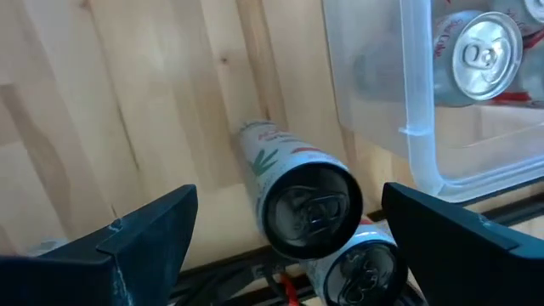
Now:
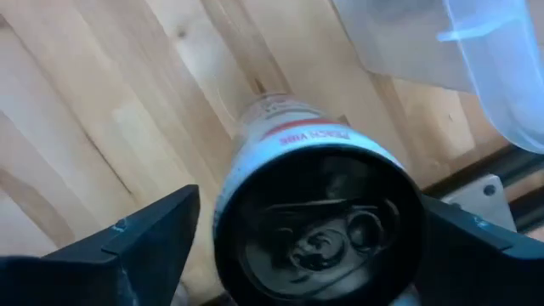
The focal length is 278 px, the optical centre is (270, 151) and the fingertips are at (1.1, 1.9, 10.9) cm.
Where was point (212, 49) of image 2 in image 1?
[242, 78]
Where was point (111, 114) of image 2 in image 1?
[147, 102]
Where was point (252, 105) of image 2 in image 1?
[260, 126]
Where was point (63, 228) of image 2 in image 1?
[63, 183]
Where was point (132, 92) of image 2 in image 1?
[171, 91]
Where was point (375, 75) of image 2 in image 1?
[344, 128]
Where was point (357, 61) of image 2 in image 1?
[336, 114]
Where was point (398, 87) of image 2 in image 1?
[357, 141]
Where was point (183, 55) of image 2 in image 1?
[220, 76]
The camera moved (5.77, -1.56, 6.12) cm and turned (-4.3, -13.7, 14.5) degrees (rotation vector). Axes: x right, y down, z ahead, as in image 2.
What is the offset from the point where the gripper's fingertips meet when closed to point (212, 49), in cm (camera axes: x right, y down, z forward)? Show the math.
In image 1: (242, 78)
Lens distortion: small
With the camera's turn undone = (242, 78) rotated by (4.3, 13.7, -14.5) degrees = (288, 57)
Shift in x = 288 − 212 = 76 px
Pixels from centre = 288 − 270 = 18 px
Depth = (focal length × move right − pixels from centre × move ahead) / shift = (278 × 5.77 − 18 × 6.12) / 76 = (1604.06 − 110.16) / 76 = 1493.9 / 76 = 19.7 cm
Right of the camera = (x − centre x) × depth / focal length = (212 − 270) × 19.7 / 278 = -4.1 cm
Down from the camera = (y − centre y) × depth / focal length = (49 − 151) × 19.7 / 278 = -7.2 cm
From the fingertips = (right, down, depth) − fingertips = (-4.1, -7.2, 19.7) − (1.1, 1.9, 10.9) = (-5.2, -9.1, 8.8) cm
Would the fingertips close on that exact spot? no
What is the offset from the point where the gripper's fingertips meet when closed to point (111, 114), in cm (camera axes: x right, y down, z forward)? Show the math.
In image 1: (147, 102)
Lens distortion: small
With the camera's turn undone = (147, 102) rotated by (4.3, 13.7, -14.5) degrees = (209, 107)
Shift in x = 209 − 111 = 98 px
Pixels from centre = 209 − 270 = -61 px
Depth = (focal length × move right − pixels from centre × move ahead) / shift = (278 × 5.77 − (-61) × 6.12) / 98 = (1604.06 − (-373.32)) / 98 = 1977.38 / 98 = 20.2 cm
Right of the camera = (x − centre x) × depth / focal length = (111 − 270) × 20.2 / 278 = -11.6 cm
Down from the camera = (y − centre y) × depth / focal length = (114 − 151) × 20.2 / 278 = -2.7 cm
From the fingertips = (right, down, depth) − fingertips = (-11.6, -2.7, 20.2) − (1.1, 1.9, 10.9) = (-12.7, -4.6, 9.3) cm
Would the fingertips close on that exact spot? no
